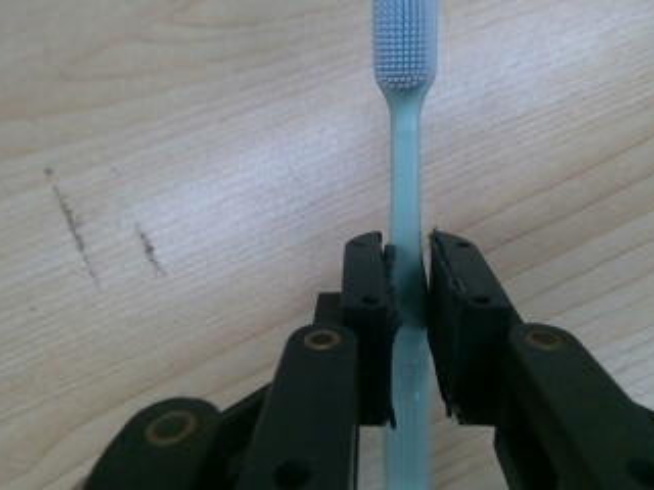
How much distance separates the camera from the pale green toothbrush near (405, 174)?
9.5 centimeters.
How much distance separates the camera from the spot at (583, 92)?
13.7 centimeters.
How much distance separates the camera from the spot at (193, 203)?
15.1 centimeters.
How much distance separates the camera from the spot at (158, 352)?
15.4 centimeters.
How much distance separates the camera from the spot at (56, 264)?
15.6 centimeters.
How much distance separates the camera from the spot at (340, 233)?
14.7 centimeters.
